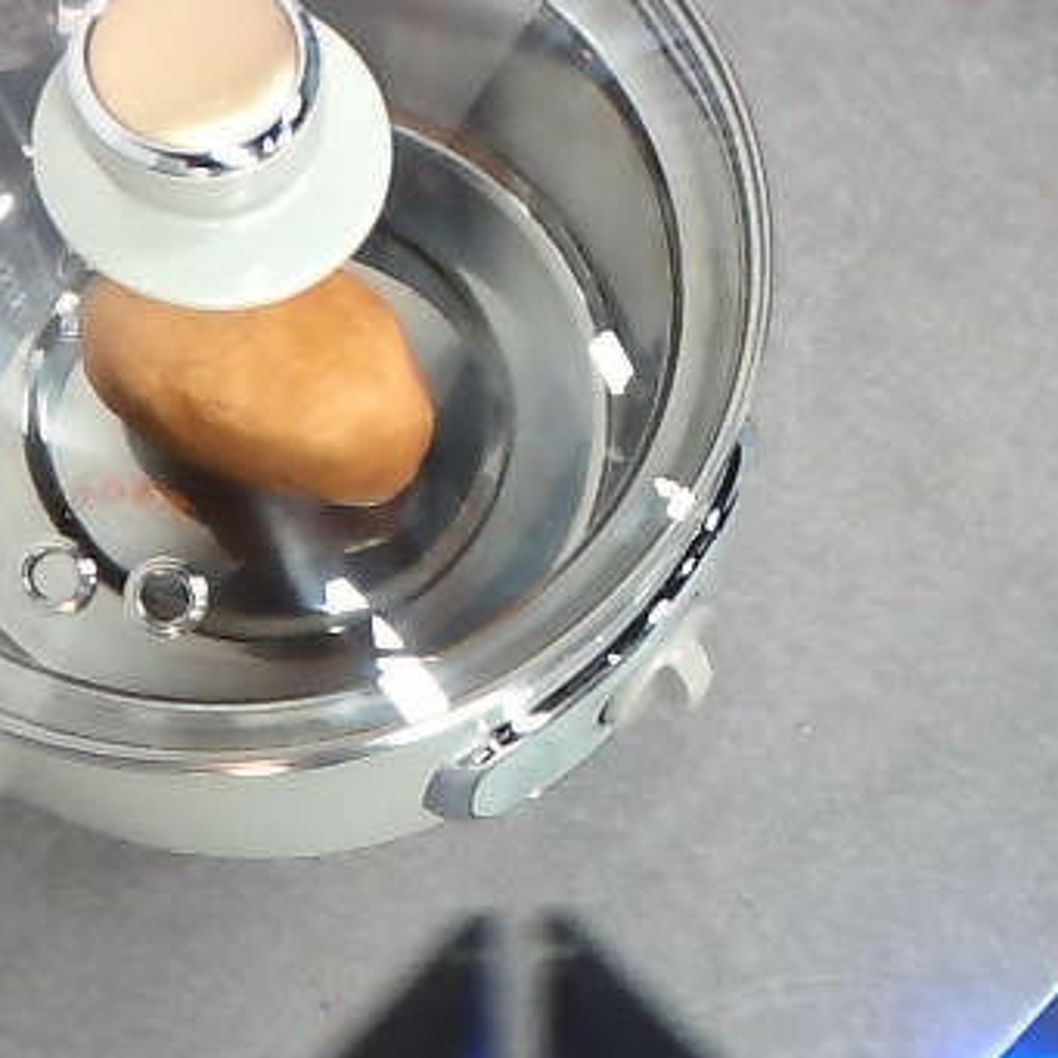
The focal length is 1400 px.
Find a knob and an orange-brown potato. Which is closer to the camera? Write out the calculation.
Knob: pixel (206, 94), depth ≈ 25.4 cm
Orange-brown potato: pixel (262, 389), depth ≈ 34.3 cm
Compare the depths: 25.4 < 34.3
Closer to the camera: knob
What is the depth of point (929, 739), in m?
0.440
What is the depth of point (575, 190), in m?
0.386
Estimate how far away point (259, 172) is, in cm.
25.6
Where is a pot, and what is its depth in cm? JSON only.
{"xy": [525, 746], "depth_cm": 32.2}
